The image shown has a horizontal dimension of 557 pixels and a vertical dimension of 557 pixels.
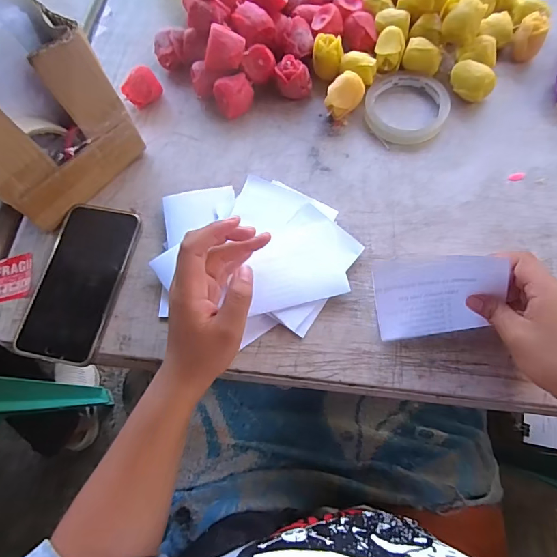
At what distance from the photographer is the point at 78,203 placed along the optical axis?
1.447ft

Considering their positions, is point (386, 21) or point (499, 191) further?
point (386, 21)

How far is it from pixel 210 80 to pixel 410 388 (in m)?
0.39

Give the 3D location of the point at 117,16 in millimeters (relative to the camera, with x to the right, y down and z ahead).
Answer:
(-209, -343, 560)

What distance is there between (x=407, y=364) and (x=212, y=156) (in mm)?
302

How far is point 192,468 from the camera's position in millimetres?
425

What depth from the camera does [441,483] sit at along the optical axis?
17.90 inches

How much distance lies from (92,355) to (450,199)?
380mm

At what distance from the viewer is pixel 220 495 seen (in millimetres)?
416

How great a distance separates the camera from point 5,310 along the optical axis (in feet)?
1.35

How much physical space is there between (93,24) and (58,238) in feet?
1.03

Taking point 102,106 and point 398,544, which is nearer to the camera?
point 398,544

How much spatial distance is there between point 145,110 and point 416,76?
1.028 ft

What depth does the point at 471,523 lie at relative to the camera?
17.66 inches

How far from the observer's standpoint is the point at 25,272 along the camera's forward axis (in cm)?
42.6

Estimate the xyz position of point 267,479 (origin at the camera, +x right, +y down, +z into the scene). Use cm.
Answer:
(-1.1, 22.2, 44.1)

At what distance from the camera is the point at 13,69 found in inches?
14.18

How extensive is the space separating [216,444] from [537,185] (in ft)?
1.42

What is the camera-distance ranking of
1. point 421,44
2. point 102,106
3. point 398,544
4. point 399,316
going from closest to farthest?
1. point 398,544
2. point 399,316
3. point 102,106
4. point 421,44

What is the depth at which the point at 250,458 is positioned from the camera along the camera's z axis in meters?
0.44

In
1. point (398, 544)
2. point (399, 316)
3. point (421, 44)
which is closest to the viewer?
point (398, 544)

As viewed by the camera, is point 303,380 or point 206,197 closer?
point 303,380

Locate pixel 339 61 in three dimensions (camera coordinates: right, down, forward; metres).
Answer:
(0.069, -0.240, 0.458)
